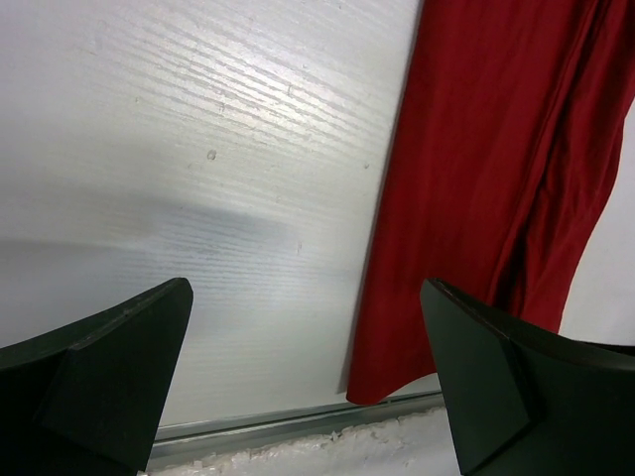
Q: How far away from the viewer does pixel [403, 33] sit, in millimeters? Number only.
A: 188
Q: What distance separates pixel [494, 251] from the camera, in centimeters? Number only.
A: 29.1
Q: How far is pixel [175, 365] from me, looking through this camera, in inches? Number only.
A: 5.3
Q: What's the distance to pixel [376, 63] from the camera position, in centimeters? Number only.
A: 18.7
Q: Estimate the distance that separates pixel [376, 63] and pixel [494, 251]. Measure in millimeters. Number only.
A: 176
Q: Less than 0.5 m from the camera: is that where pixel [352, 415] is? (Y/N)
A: Y
